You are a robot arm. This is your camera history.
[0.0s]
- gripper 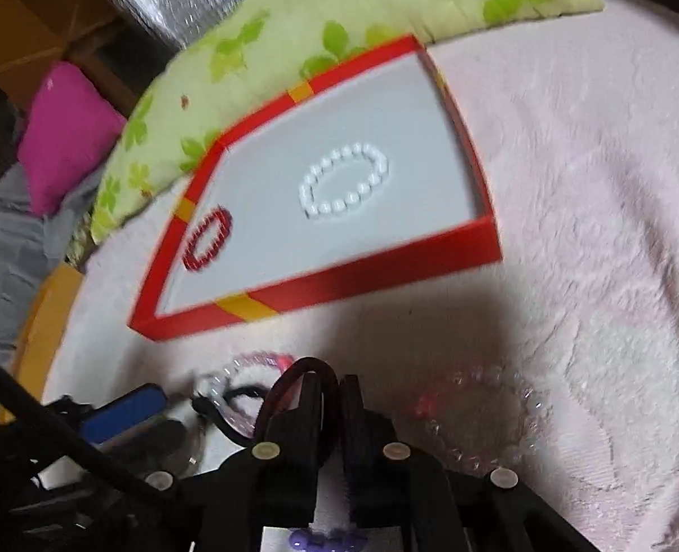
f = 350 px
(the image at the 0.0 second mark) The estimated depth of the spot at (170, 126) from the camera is 42.0 cm.
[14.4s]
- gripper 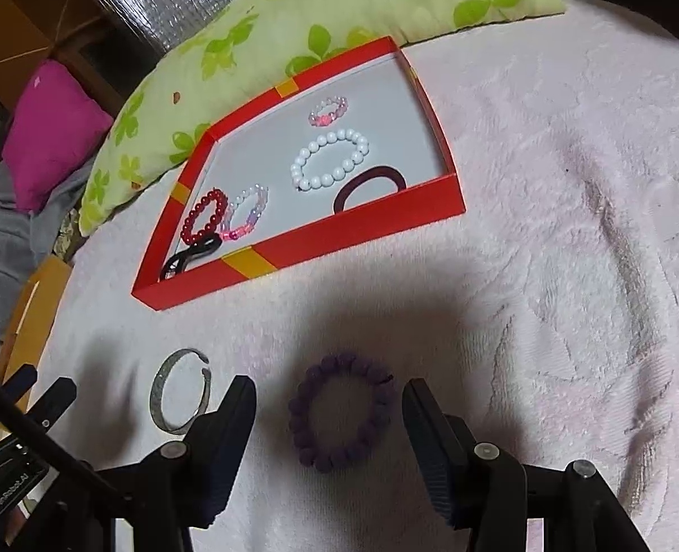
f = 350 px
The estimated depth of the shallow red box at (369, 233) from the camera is 20.1 cm.
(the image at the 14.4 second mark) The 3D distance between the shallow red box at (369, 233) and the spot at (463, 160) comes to 8.5 cm.
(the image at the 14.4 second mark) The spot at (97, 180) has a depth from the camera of 53.6 cm.
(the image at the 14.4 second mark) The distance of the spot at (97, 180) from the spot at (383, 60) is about 55.8 cm.
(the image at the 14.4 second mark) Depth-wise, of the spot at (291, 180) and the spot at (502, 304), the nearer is the spot at (502, 304).
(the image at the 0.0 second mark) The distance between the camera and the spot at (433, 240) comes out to 13.8 cm.
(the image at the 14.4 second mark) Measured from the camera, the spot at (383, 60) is 33.7 cm away.
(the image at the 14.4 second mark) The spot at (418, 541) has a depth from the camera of 11.1 cm.
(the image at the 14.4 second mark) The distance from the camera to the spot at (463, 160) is 21.3 cm.
